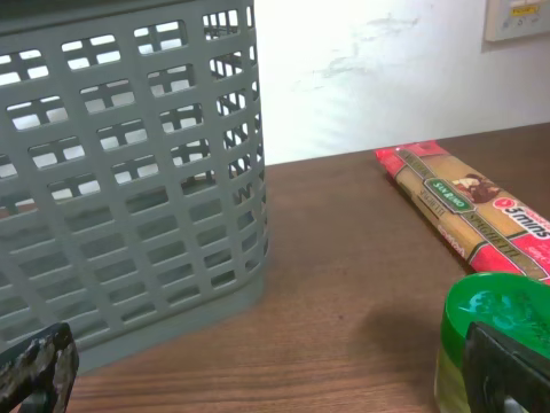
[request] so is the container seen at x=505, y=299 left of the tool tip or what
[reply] no
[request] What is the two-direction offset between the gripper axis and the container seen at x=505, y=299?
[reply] right by 127 mm, then down by 59 mm
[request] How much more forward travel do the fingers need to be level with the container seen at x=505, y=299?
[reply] 90 mm
